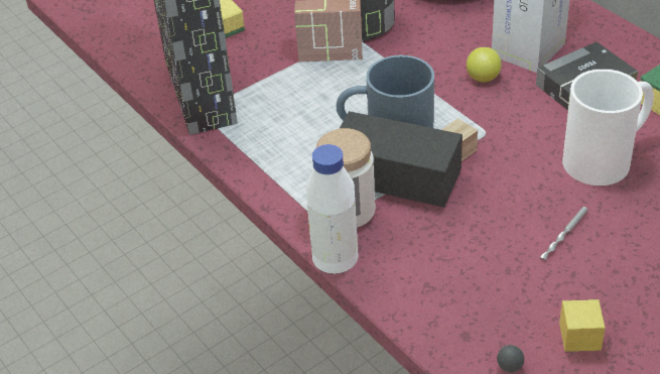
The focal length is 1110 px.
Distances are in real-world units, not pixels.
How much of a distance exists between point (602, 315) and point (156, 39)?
28.32 inches

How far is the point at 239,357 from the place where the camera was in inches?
80.27

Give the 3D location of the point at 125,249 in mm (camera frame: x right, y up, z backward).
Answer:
(-415, -127, -2253)

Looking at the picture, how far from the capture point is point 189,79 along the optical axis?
1275 millimetres

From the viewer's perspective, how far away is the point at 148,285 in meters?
2.178

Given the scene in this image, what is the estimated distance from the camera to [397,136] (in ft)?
4.019

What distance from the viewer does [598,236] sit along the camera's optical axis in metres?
1.176

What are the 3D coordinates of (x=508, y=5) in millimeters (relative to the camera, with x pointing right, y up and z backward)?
(216, 219, -1344)

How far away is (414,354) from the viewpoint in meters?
1.077

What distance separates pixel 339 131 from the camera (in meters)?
1.167

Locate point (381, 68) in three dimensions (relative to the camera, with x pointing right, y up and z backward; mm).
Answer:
(60, 138, -1289)

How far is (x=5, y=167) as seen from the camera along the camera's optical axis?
8.056ft

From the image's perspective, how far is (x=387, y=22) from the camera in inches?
56.72
